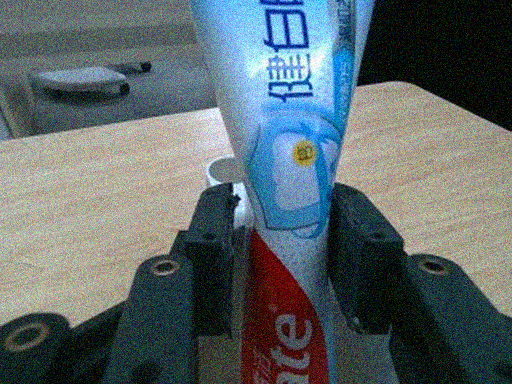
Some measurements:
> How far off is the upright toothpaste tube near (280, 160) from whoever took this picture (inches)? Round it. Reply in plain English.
It's about 3 inches away.
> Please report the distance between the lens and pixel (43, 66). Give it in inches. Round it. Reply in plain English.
Maybe 48 inches.
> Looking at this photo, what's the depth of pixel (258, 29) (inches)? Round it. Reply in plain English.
3 inches.
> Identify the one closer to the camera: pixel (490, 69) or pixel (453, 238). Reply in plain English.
It looks like pixel (453, 238) is nearer.
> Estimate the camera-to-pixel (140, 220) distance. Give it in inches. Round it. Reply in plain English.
10 inches.
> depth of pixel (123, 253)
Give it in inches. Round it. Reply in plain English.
Roughly 9 inches.
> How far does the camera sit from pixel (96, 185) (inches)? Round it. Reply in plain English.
About 11 inches from the camera.
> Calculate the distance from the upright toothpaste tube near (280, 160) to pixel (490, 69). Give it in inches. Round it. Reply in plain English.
It comes to 52 inches.
